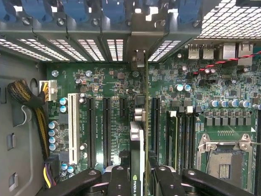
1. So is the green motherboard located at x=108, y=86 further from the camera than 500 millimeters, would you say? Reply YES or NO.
NO
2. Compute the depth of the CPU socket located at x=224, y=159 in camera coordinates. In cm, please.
21.8 centimeters
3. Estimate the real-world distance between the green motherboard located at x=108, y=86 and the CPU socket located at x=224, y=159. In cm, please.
18.0 centimeters
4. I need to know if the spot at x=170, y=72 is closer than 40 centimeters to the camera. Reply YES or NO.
YES
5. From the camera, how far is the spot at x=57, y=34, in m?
0.103 meters
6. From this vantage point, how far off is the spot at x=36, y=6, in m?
0.086 meters
